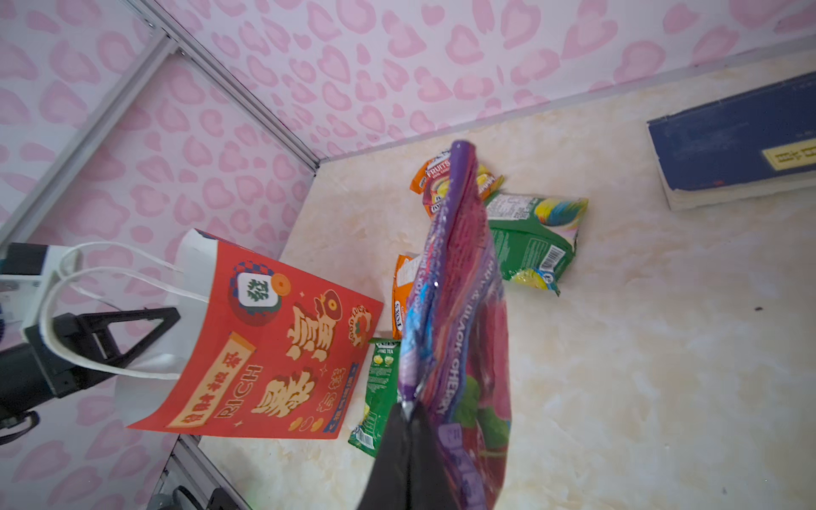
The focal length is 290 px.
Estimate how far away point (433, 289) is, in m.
0.095
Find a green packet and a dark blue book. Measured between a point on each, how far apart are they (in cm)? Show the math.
Green packet: pixel (534, 224), depth ~ 37.0 cm
Dark blue book: pixel (735, 147), depth ~ 31.1 cm
Offset across the image ~ 20.6 cm
Depth offset = 37.0 - 31.1 = 5.9 cm
Total distance = sqrt(offset across the image**2 + depth offset**2) = sqrt(20.6**2 + 5.9**2) = 21.4 cm
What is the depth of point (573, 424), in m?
0.297
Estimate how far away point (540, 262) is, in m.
0.349
